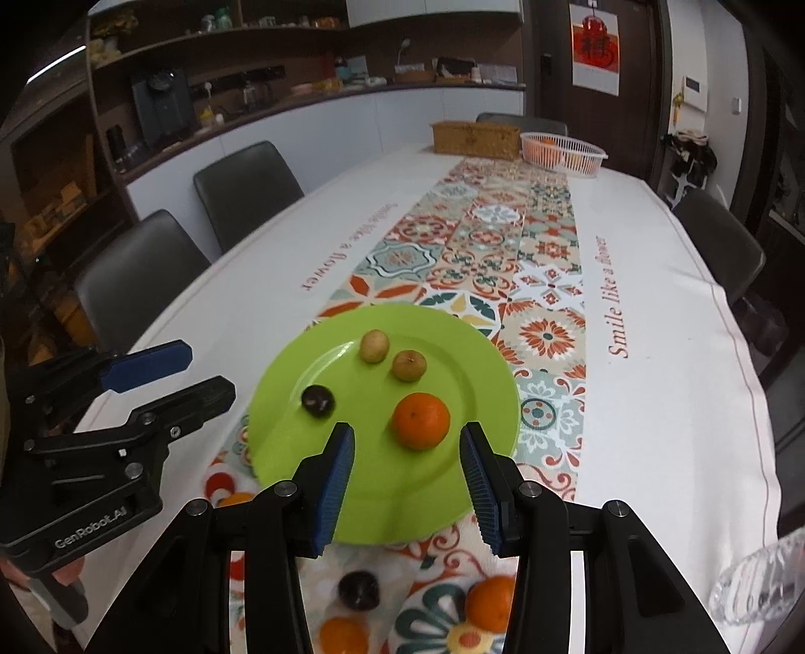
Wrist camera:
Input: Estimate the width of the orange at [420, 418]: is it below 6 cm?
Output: Yes
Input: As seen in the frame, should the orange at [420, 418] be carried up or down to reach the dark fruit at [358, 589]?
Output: down
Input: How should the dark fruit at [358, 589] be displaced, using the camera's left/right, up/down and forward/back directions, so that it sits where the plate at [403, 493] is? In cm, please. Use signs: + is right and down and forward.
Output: [+3, -5, +5]
